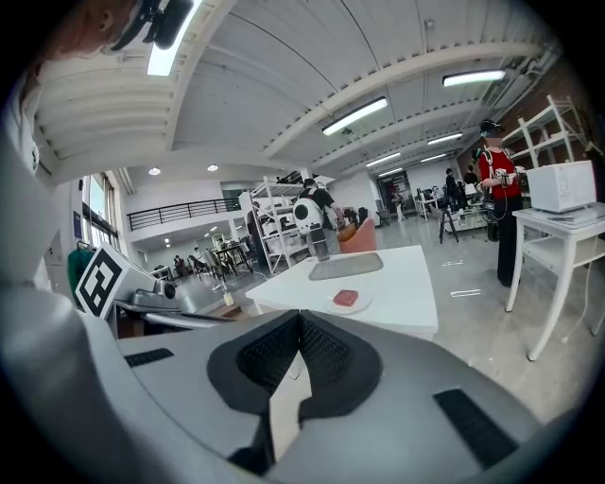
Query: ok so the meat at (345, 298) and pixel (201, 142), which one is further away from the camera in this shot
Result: Pixel (201, 142).
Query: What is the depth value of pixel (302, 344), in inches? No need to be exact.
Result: About 4 in.
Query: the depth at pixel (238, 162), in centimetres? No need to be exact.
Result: About 261 cm.
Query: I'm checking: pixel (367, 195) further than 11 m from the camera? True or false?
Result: False.
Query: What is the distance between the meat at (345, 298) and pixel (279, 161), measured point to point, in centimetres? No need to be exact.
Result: About 369 cm.
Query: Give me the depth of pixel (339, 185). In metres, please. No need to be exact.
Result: About 4.80 m.
